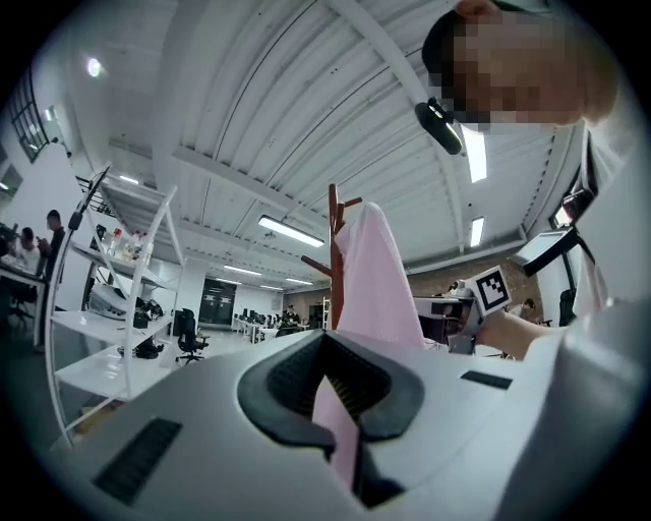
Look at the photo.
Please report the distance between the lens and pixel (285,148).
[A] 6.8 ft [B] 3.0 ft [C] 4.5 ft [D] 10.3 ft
C
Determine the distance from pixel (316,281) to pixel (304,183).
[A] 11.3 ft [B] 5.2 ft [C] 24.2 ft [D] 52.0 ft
A
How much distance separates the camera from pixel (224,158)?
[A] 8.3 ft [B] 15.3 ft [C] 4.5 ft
C
